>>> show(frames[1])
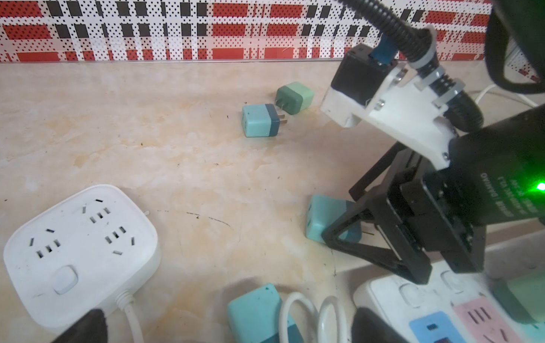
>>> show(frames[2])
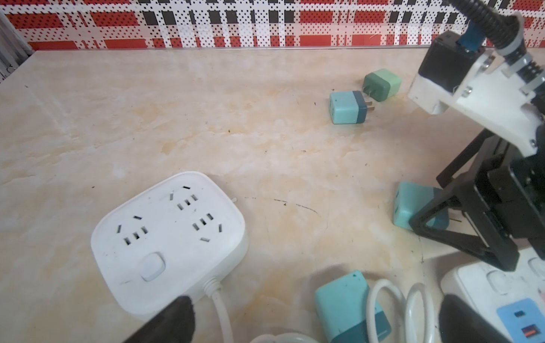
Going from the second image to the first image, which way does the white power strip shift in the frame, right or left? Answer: Left
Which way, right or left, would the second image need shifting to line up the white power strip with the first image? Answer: Left
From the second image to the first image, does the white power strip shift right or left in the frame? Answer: Left
